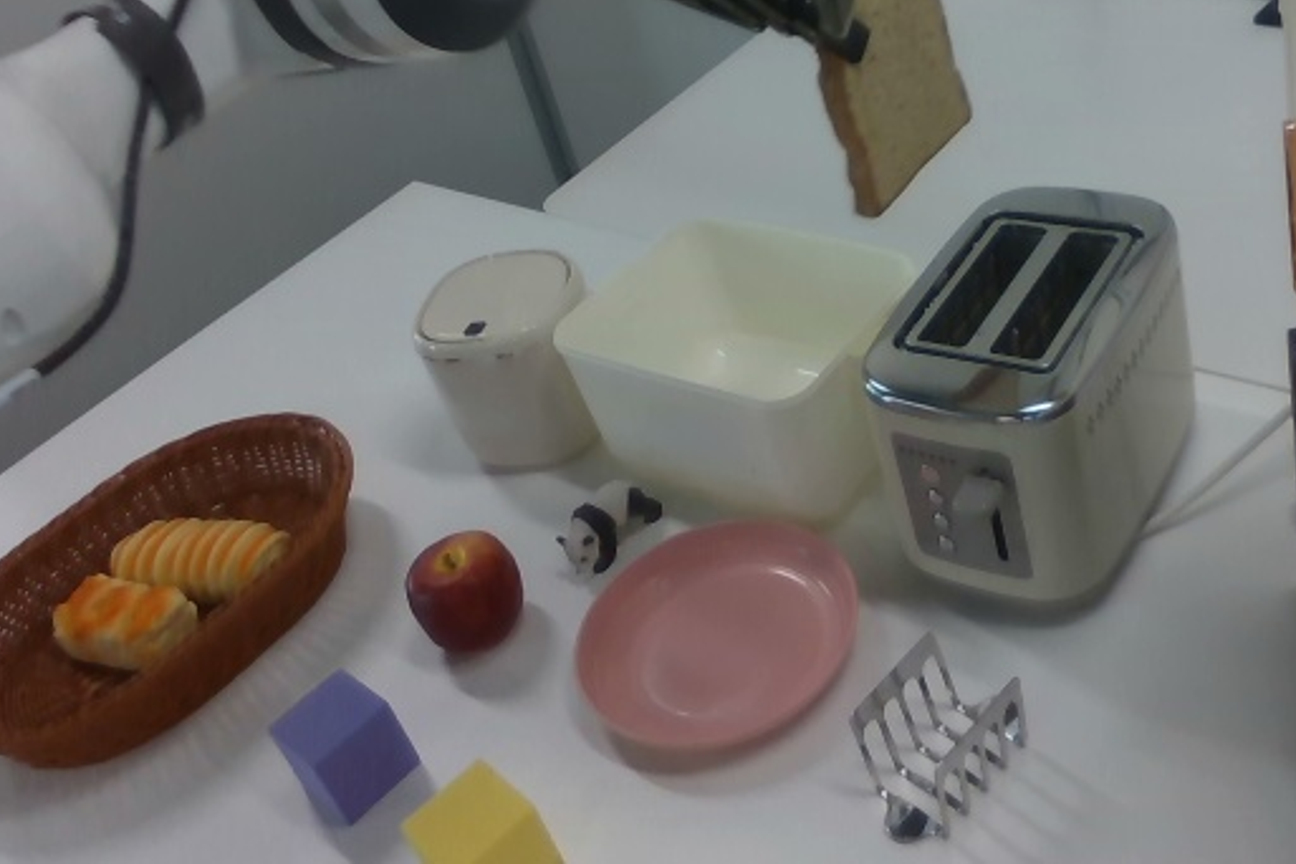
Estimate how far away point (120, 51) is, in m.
0.64
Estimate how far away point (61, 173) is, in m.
0.52
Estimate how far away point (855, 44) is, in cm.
87.0
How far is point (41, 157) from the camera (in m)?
0.51
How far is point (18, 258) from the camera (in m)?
0.50
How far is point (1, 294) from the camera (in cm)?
49.6
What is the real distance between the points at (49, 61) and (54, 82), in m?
0.01
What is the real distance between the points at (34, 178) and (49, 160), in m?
0.01
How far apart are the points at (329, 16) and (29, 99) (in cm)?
15.0
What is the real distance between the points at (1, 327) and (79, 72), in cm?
16.5
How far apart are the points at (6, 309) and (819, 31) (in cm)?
46.5
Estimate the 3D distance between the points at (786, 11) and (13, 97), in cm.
40.7
